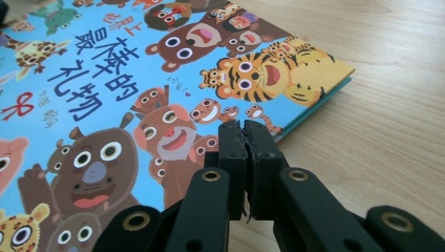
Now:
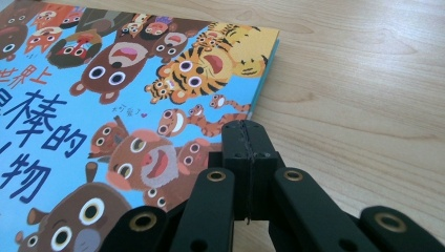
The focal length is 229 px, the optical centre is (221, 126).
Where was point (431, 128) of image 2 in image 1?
[395, 57]
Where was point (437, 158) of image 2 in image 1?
[396, 75]
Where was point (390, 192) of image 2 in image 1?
[360, 94]
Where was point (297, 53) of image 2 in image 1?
[298, 11]
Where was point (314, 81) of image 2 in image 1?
[309, 28]
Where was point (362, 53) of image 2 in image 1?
[349, 11]
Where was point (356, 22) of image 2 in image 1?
out of view
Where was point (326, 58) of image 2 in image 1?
[321, 14]
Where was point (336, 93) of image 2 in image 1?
[326, 36]
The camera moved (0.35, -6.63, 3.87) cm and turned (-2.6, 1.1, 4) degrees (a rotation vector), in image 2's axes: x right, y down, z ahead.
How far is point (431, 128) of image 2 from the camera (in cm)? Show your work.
Same point in image 1: (395, 57)
Lens distortion: small
With the camera's turn undone = (395, 57) rotated by (2.6, -1.1, -4) degrees = (385, 35)
Parallax in y = 35 - 128 = -93 px
Pixels from centre = 35 - 126 = -91 px
Depth = (focal length * move down - pixels from centre * move ahead) / parallax = (229 * (-6.63) - (-91) * 3.87) / (-93) = (-1518.27 - (-352.17)) / (-93) = -1166.1 / (-93) = 12.5 cm
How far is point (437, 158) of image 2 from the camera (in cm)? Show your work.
Same point in image 1: (396, 75)
Lens distortion: small
With the camera's turn undone = (396, 75) rotated by (2.6, -1.1, -4) degrees = (387, 53)
Parallax in y = 53 - 158 = -105 px
Pixels from centre = 53 - 126 = -73 px
Depth = (focal length * move down - pixels from centre * move ahead) / parallax = (229 * (-6.63) - (-73) * 3.87) / (-105) = (-1518.27 - (-282.51)) / (-105) = -1235.76 / (-105) = 11.8 cm
